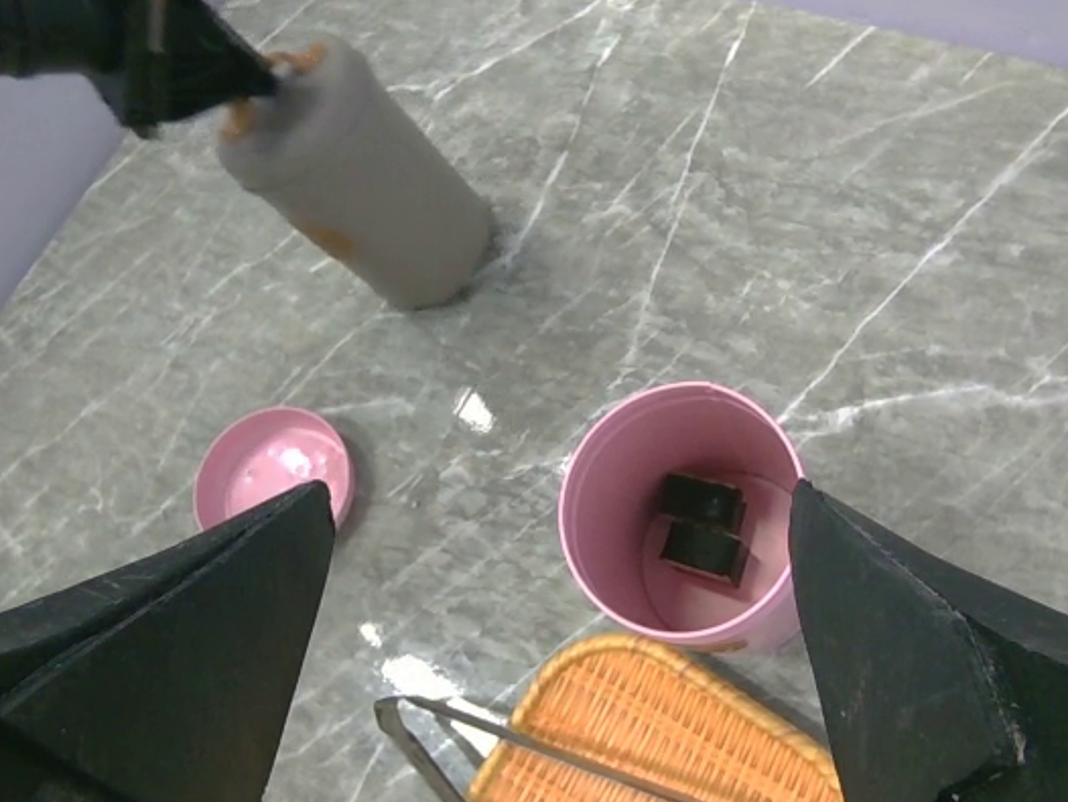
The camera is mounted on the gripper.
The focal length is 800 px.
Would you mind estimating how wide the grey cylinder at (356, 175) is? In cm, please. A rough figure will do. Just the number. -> 10
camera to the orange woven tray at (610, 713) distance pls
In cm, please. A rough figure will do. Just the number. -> 44
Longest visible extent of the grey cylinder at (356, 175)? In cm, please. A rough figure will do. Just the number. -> 18
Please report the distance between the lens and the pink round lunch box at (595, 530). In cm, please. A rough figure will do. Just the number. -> 39
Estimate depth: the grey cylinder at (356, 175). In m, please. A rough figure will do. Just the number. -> 0.47
